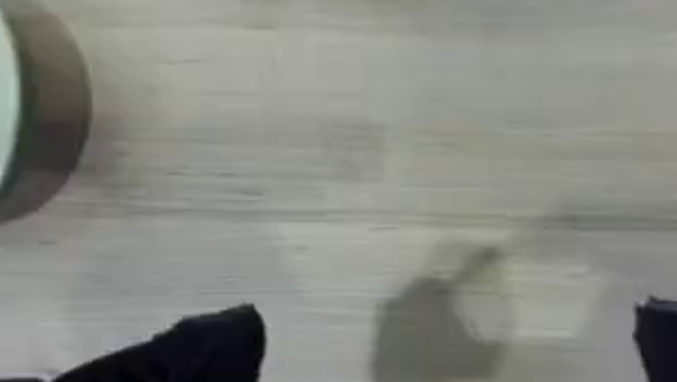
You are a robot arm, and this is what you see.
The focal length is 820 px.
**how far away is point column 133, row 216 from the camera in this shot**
That's 0.407 m.

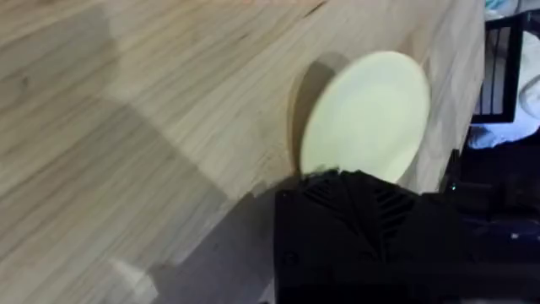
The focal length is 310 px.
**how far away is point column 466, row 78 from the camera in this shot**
That's 0.625 m.

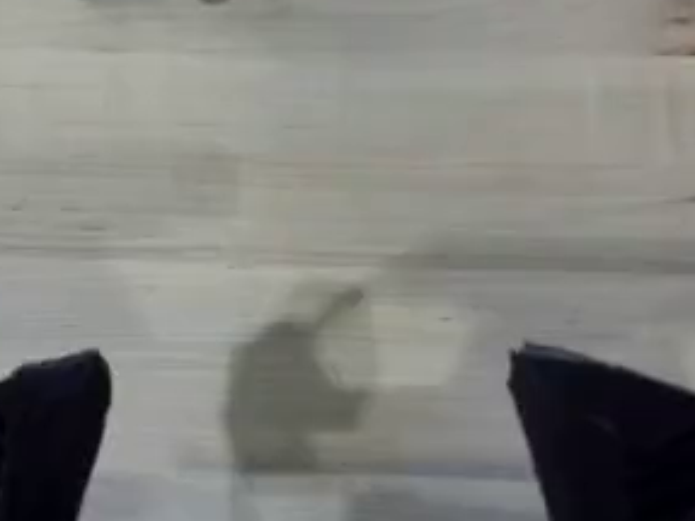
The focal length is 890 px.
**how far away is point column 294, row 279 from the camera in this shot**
That's 0.380 m.

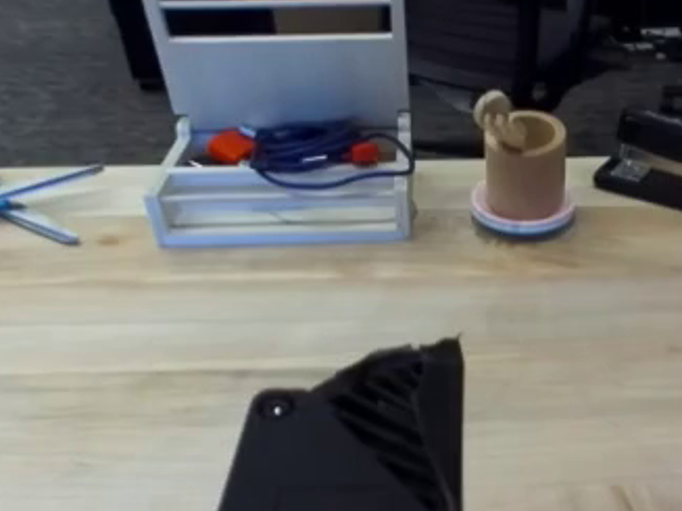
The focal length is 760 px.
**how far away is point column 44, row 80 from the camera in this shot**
That's 3.523 m.

